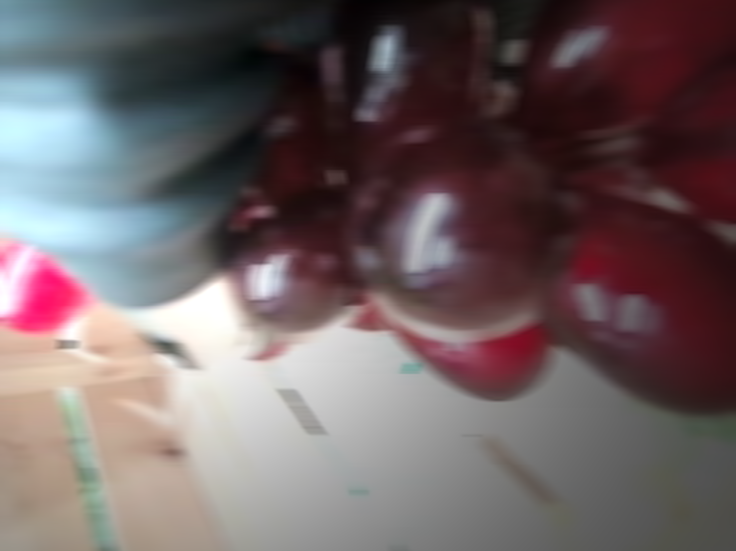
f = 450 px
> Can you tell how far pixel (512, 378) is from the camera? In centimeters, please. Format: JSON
{"estimate_cm": 8.4}
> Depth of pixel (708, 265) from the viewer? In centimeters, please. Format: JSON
{"estimate_cm": 6.1}
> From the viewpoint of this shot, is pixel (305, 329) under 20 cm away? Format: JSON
{"estimate": true}
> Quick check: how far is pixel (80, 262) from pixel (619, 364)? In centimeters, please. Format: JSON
{"estimate_cm": 7.7}
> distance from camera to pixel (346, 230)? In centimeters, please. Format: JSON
{"estimate_cm": 7.4}
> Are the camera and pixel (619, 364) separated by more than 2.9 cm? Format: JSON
{"estimate": true}
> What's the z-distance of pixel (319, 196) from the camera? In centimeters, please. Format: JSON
{"estimate_cm": 7.9}
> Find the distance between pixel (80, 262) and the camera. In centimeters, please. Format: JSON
{"estimate_cm": 6.0}
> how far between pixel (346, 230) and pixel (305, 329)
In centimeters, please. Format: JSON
{"estimate_cm": 2.0}
